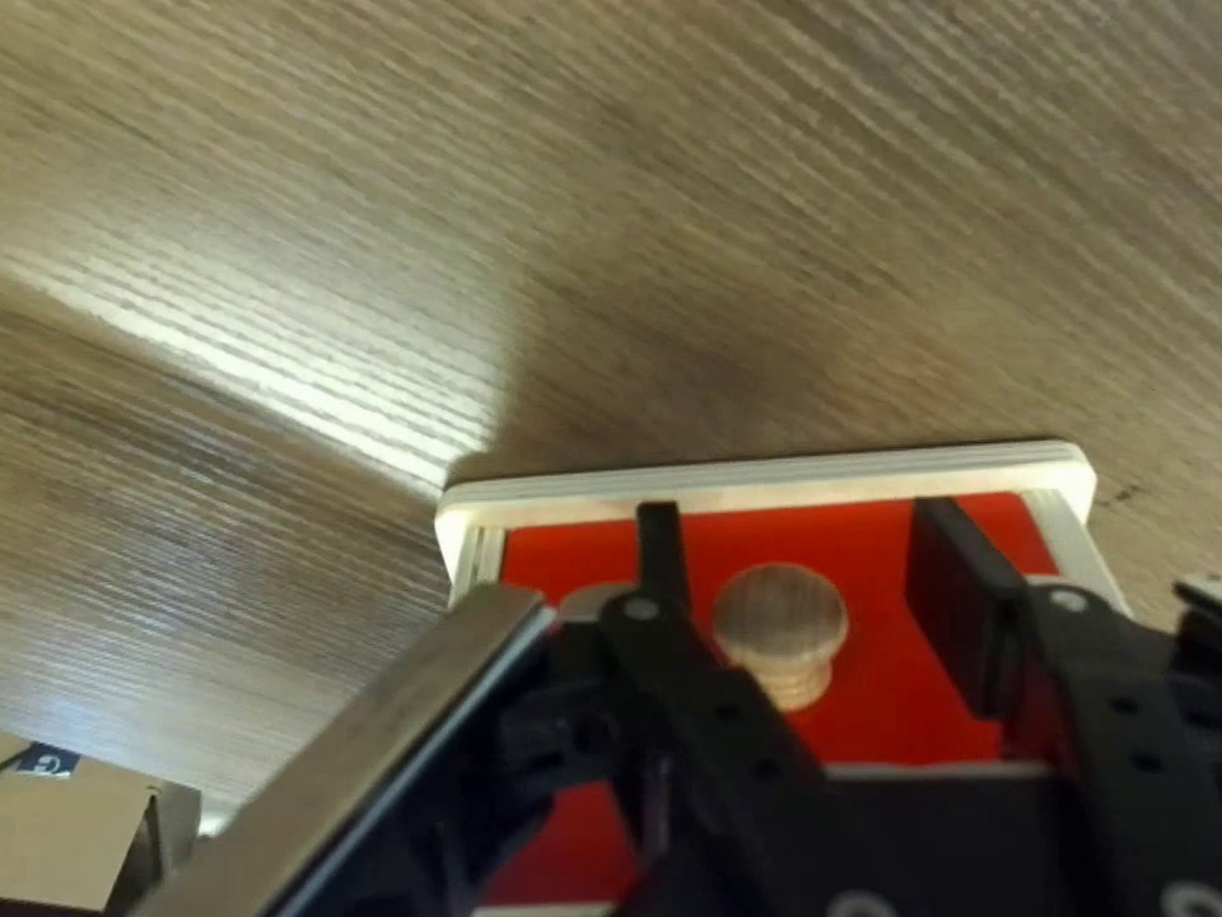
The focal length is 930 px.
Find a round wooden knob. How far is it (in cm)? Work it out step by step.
Pixel: (779, 609)
Endpoints: (737, 576), (830, 671)
Size in the image = √((830 − 737)² + (671 − 576)²) = 133 px
Real size ≈ 2.7 cm
Depth = focal length × real size ÷ size in the image = 930 × 2.7 ÷ 133 = 18.9 cm
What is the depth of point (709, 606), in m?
0.187
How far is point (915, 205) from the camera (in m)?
0.177
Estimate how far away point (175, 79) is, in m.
0.164
